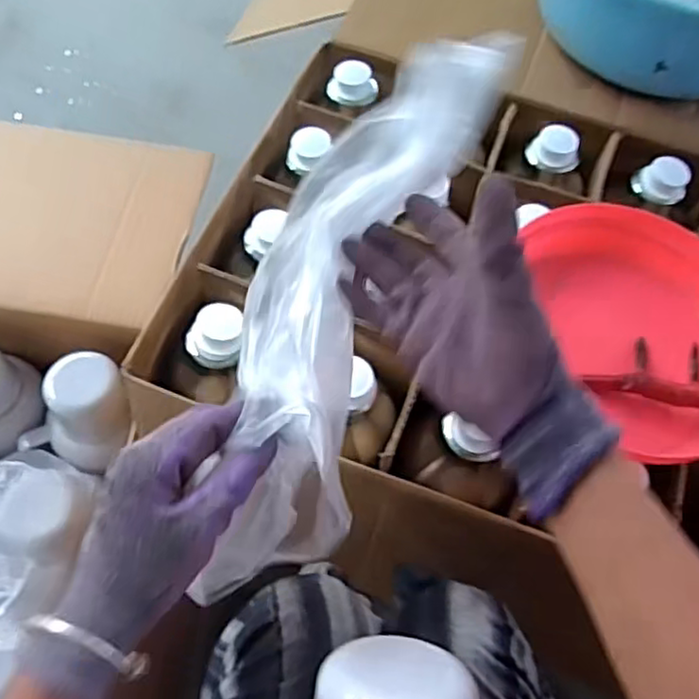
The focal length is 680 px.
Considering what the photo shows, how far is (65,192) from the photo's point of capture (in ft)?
2.636

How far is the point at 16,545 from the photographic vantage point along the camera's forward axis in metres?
0.637

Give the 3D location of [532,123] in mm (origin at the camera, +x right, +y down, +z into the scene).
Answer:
(201, -249, 744)

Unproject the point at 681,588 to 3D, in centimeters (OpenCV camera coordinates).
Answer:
(15.2, 11.0, 31.0)

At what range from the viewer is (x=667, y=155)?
0.700 meters

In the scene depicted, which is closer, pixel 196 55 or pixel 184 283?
pixel 184 283

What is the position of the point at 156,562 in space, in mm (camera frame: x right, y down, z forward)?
(-91, 101, 319)

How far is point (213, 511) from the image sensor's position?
13.02 inches

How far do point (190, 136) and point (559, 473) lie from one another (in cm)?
112.9

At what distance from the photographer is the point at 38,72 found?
133.0 centimetres

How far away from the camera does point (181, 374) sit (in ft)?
1.993

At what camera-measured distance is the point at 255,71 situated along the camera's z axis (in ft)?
4.187

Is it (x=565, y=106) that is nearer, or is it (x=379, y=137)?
(x=379, y=137)

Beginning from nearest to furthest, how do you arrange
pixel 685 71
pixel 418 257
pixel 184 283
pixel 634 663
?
pixel 634 663 → pixel 418 257 → pixel 184 283 → pixel 685 71

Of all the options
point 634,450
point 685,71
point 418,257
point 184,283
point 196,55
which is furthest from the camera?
point 196,55

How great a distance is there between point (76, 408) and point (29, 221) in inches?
9.63

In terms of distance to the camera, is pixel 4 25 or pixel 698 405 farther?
pixel 4 25

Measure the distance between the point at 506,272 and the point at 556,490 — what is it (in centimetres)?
11.2

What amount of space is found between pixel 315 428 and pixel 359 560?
0.368m

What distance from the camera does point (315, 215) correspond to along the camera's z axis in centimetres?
41.8

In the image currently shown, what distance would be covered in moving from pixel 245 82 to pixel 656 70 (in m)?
0.811

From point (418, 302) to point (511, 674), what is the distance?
0.229 metres

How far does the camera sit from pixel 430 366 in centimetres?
37.6
